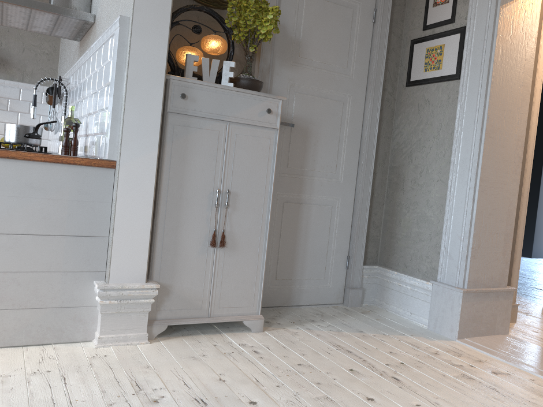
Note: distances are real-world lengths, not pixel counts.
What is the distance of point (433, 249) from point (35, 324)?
7.51 feet

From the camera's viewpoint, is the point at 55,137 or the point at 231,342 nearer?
the point at 231,342

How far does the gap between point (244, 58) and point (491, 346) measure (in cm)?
223

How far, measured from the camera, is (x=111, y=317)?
7.89ft

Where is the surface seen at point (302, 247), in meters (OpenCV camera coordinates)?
(0.21, 0.29, 3.38)

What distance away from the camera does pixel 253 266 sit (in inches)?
110

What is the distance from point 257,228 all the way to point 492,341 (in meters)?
1.57

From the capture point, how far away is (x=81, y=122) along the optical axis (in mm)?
3214

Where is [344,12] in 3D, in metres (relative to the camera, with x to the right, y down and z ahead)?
(0.48, -1.26, 3.36)

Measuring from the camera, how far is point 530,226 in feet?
25.3

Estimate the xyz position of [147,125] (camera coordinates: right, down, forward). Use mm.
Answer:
(-578, -363, 2407)

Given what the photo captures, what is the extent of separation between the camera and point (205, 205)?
2625 millimetres

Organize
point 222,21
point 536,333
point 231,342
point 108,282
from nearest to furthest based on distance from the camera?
point 108,282 < point 231,342 < point 222,21 < point 536,333

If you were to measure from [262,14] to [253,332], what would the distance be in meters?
1.74

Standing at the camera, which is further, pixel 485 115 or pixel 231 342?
pixel 485 115

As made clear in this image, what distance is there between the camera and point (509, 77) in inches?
118

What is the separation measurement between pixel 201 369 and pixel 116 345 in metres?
0.46

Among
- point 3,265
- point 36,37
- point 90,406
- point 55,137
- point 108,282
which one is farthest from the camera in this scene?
point 36,37

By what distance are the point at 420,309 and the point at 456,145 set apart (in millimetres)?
1081

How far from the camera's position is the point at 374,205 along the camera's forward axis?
12.0 ft

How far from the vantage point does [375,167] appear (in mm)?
3624

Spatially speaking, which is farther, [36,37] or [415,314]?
[36,37]

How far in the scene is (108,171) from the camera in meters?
2.40
